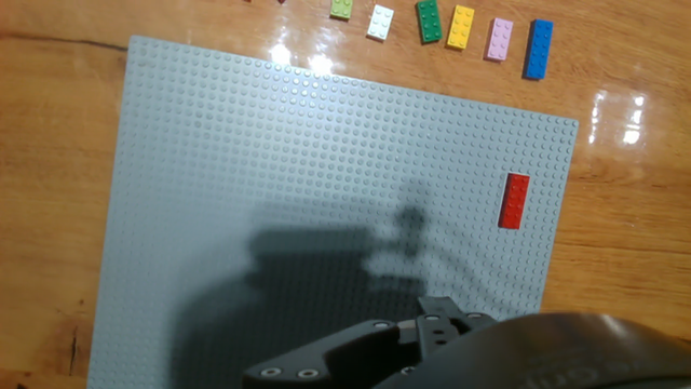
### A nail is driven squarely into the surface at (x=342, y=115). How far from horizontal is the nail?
89°.

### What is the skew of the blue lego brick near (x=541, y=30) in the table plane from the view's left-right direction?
84°.

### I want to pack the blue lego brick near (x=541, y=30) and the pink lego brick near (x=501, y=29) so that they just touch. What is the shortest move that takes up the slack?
18 mm.

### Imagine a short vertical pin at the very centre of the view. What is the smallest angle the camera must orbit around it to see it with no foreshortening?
81°.

